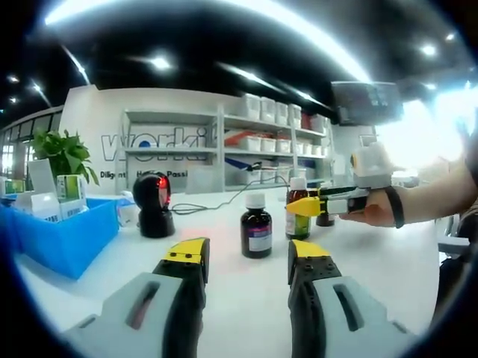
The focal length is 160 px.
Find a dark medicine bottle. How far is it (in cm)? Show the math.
Pixel: (256, 221)
Endpoints: (241, 225), (271, 225)
Size in pixels = 271 - 241 = 30 px
Real size: about 4.3 cm
Distance from the camera = focal length * real size / size in pixels = 160 * 4.3 / 30 = 22.9 cm
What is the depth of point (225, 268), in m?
0.180
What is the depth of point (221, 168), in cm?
219.4
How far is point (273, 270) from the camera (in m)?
0.170
